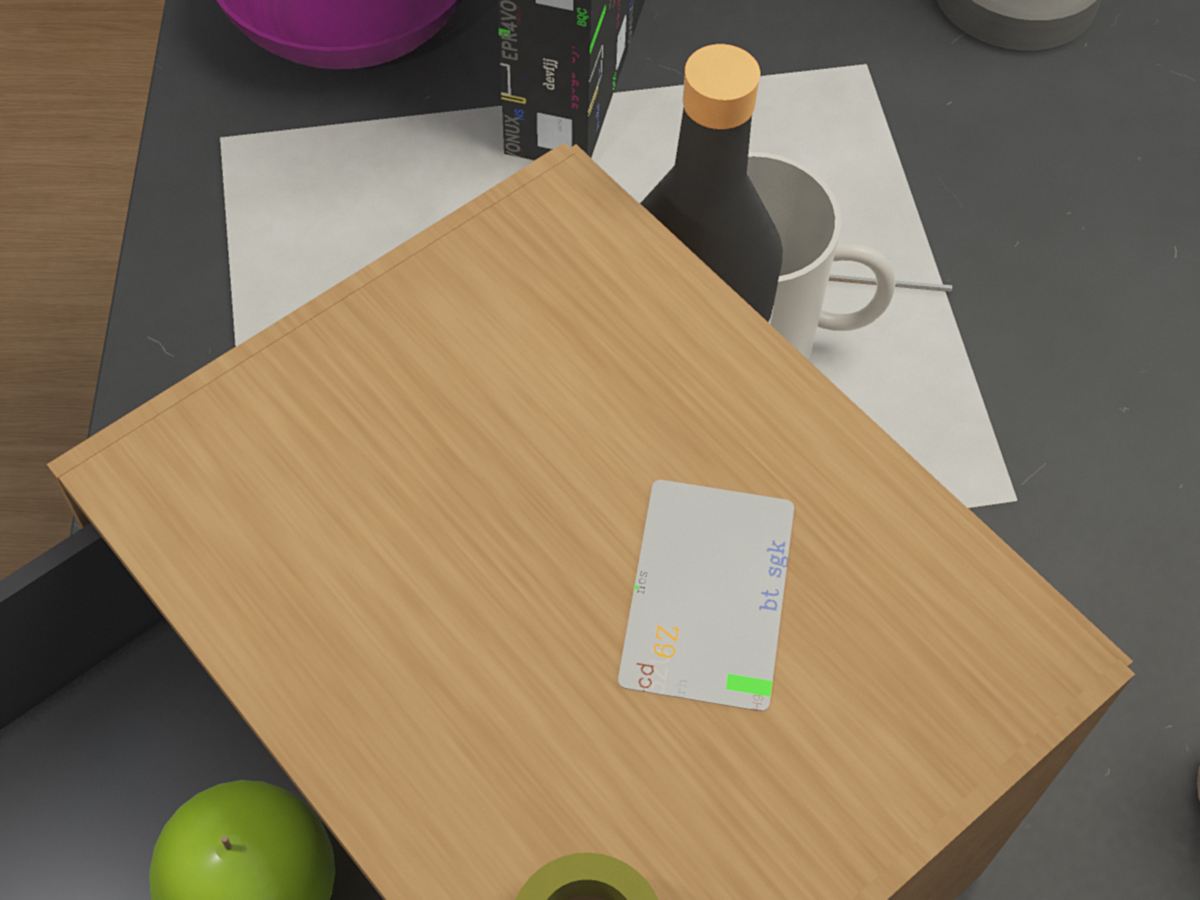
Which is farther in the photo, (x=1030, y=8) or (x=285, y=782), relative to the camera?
(x=1030, y=8)

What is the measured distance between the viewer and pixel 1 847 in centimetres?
66.5

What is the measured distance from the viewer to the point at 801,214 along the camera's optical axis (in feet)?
2.993

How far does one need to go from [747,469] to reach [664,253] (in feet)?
0.352

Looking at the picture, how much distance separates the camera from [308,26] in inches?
42.41

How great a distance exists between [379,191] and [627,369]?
40.7 centimetres

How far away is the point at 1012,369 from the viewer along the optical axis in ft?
3.138

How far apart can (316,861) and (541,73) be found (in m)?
0.510

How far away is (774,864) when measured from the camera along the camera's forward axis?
550mm

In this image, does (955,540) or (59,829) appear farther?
(59,829)

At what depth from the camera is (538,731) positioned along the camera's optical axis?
573 millimetres

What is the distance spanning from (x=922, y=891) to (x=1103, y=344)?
1.470 feet

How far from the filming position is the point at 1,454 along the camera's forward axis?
1.608m

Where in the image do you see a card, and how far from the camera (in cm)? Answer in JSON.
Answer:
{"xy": [708, 596], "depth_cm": 60.0}

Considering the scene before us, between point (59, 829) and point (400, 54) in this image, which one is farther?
point (400, 54)

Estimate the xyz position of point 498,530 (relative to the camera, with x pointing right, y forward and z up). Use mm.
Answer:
(-38, 613, -30)

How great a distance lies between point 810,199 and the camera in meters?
0.897

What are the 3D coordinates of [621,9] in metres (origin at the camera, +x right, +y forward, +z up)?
(0.013, 1.008, 0.270)
